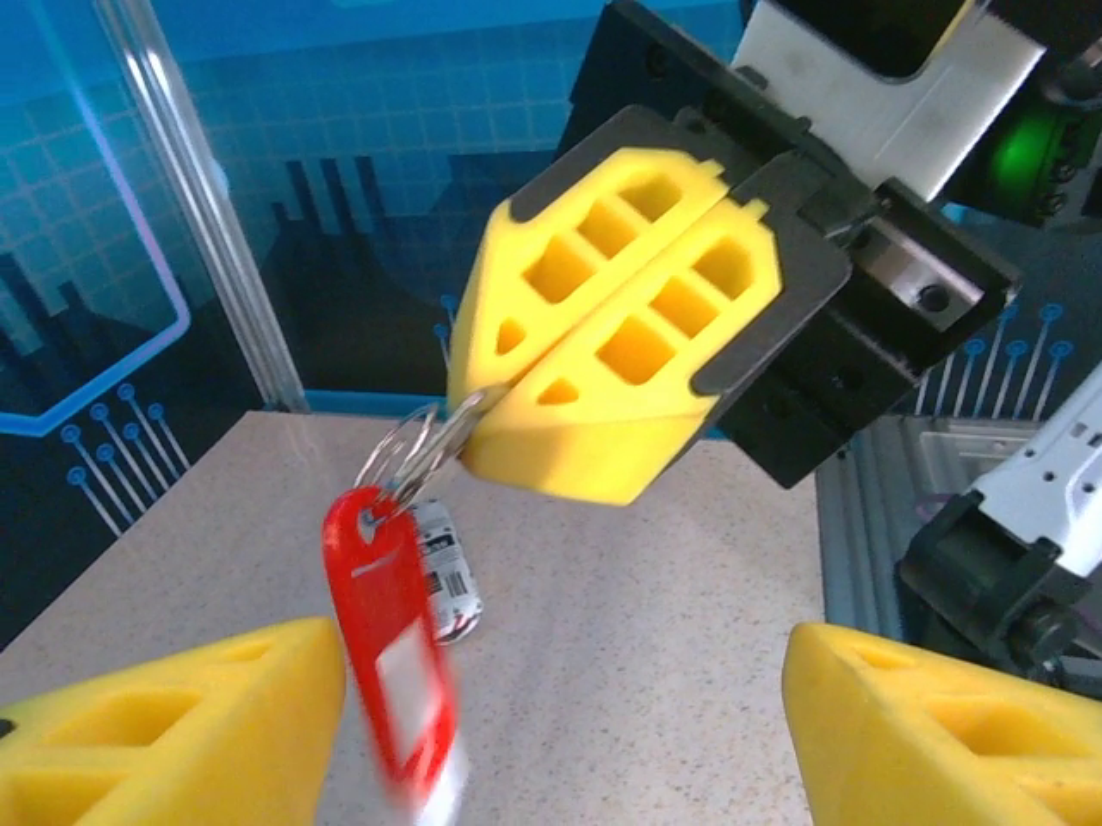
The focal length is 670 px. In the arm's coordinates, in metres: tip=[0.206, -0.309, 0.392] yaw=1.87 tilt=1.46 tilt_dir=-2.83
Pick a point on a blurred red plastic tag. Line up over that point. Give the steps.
Blurred red plastic tag: pixel (395, 647)
Where the gripper would land: below the picture
Error right in the picture ~ -0.024 m
Error up in the picture ~ 0.003 m
Picture right, in the arm's axes = (cos(yaw), sin(yaw)) = (cos(1.87), sin(1.87)) = (-0.295, 0.956)
Picture up, in the arm's axes = (-sin(yaw), cos(yaw)) = (-0.956, -0.295)
Move = error right * picture right + error up * picture up = -0.024 * (-0.295, 0.956) + 0.003 * (-0.956, -0.295) = (0.004, -0.024) m
New position = tip + move = (0.206, -0.309) + (0.004, -0.024) = (0.210, -0.333) m
Distance to move = sqrt(0.004**2 + (-0.024)**2) = 0.024 m
Lined up before moving (within 0.02 m)? 0.024 >= 0.02, so no
